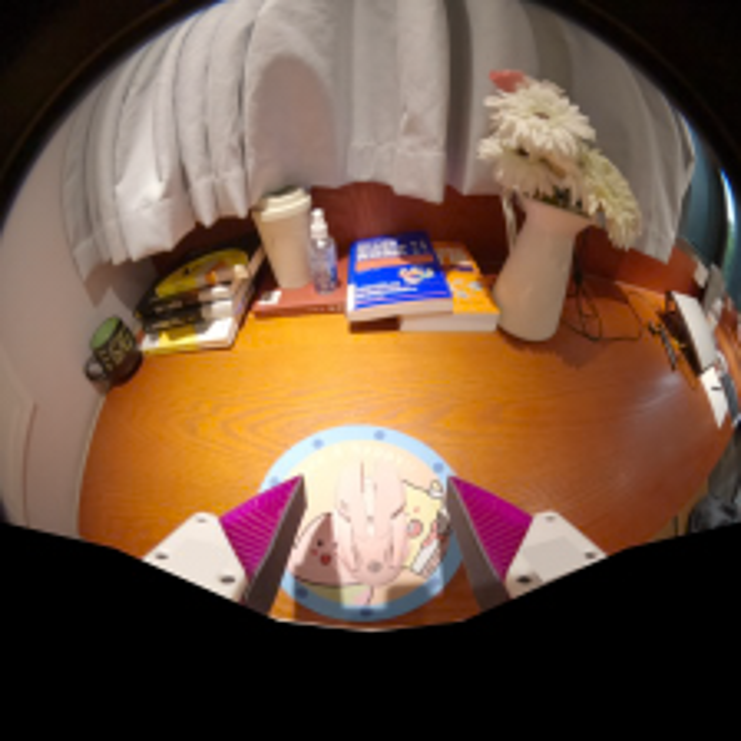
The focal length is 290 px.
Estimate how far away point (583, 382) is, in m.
0.349
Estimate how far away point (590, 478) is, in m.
0.260
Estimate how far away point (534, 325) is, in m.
0.378
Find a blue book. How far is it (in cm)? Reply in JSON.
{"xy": [401, 272], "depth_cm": 41.9}
